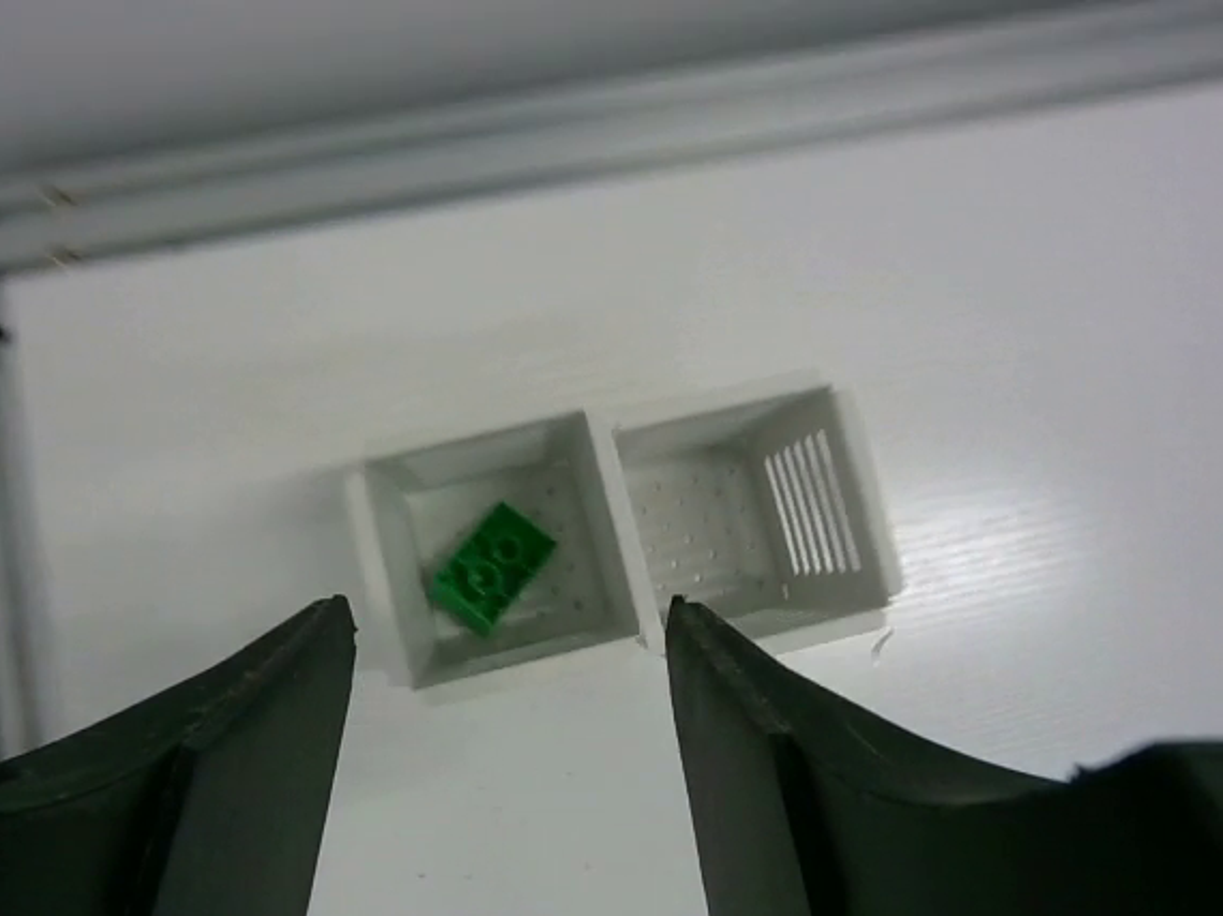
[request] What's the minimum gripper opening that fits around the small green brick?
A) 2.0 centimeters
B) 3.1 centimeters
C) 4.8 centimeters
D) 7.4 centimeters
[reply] B
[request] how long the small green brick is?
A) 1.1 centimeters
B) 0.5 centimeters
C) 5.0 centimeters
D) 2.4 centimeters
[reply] C
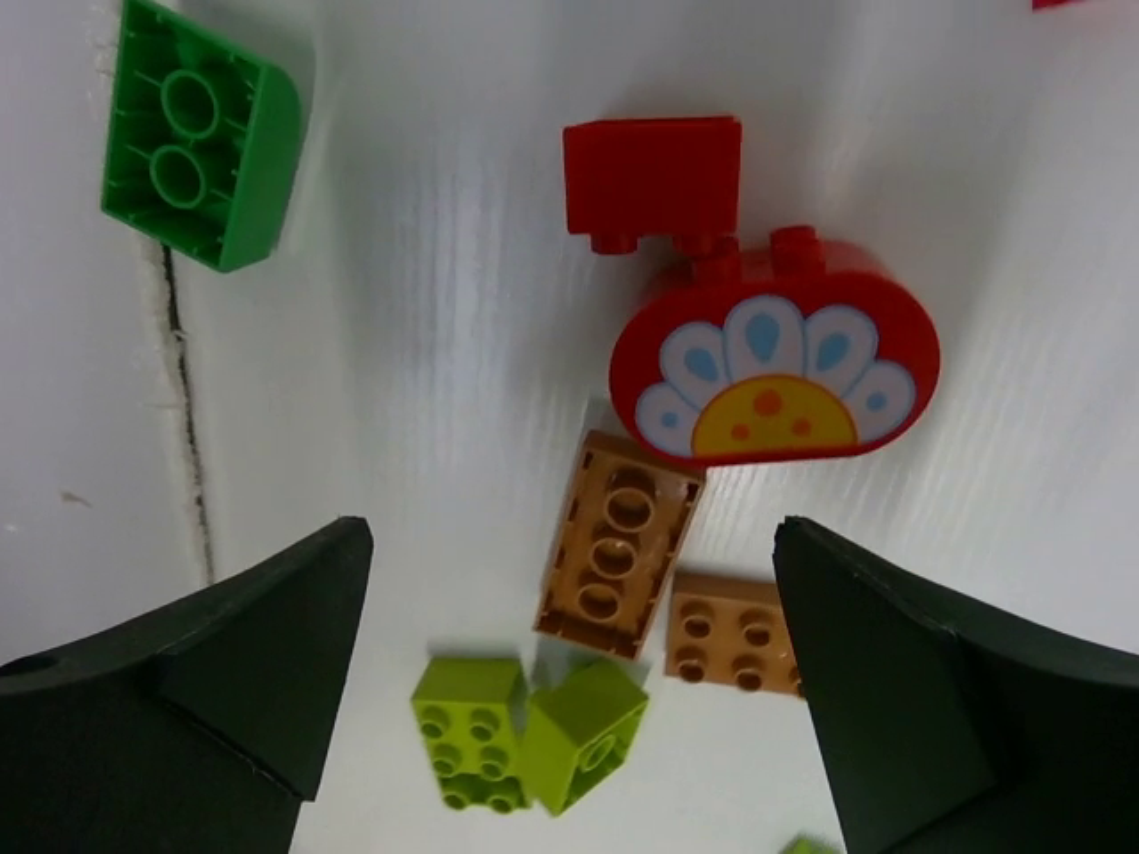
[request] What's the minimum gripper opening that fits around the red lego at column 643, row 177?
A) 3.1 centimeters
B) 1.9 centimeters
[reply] B
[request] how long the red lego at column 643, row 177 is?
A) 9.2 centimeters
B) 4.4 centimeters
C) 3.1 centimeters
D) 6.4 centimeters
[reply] C
